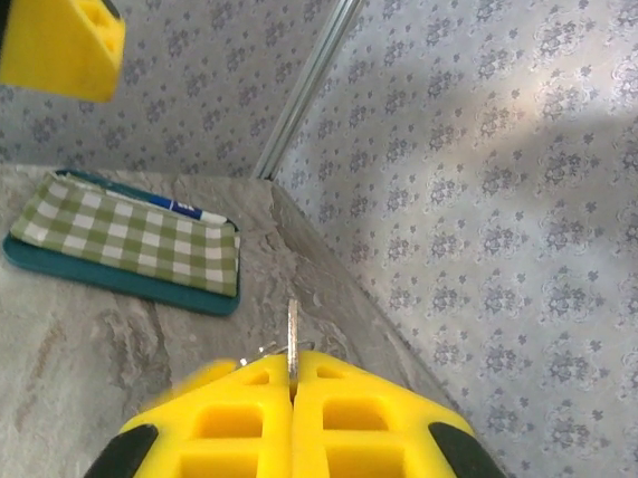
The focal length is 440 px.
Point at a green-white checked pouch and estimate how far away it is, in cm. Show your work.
Position in the image: (75, 218)
Endpoints: (28, 202), (237, 263)
Size in pixels = √((237 − 28)² + (263 − 202)²) = 218 px
Real size ≈ 29.9 cm
Distance from the camera = focal length × real size / size in pixels = 440 × 29.9 / 218 = 60.3 cm
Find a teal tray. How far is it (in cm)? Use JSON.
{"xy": [28, 257], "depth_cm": 52.3}
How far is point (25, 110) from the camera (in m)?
0.673
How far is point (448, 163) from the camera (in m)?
0.698
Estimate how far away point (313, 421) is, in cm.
6.4
